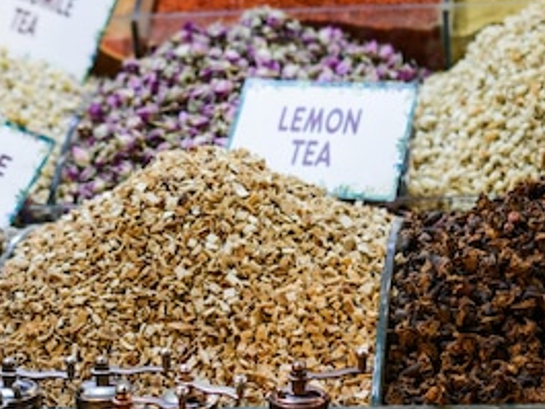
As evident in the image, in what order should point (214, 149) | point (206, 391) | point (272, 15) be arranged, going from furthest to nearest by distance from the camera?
point (272, 15), point (214, 149), point (206, 391)

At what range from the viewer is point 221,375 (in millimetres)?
2140

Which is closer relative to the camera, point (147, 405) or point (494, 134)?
point (147, 405)

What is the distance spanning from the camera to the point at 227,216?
2.30 metres

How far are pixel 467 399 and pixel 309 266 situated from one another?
0.35m

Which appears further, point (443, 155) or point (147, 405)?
point (443, 155)

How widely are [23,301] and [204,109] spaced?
2.34ft

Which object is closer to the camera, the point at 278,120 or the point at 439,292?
the point at 439,292

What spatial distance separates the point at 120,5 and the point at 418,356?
1516 millimetres

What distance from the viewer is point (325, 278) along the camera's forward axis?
89.5 inches

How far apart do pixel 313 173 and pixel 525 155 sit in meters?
0.34

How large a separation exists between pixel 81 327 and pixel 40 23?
1170 millimetres

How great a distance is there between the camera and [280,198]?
7.74ft

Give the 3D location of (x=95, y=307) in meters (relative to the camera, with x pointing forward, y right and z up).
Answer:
(2.23, -0.24, -0.14)

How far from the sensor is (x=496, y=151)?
266 cm

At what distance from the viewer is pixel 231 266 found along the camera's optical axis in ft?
7.39

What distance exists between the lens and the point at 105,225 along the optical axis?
7.68 feet

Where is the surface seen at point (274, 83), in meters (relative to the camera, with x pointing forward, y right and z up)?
(2.82, 0.00, 0.21)

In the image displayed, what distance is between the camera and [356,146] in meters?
2.68

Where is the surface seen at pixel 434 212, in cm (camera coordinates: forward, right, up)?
(244, 24, -1)

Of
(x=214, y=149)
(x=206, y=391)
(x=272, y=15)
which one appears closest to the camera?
(x=206, y=391)

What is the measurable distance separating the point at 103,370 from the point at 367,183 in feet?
2.40

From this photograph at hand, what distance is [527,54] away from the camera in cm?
280
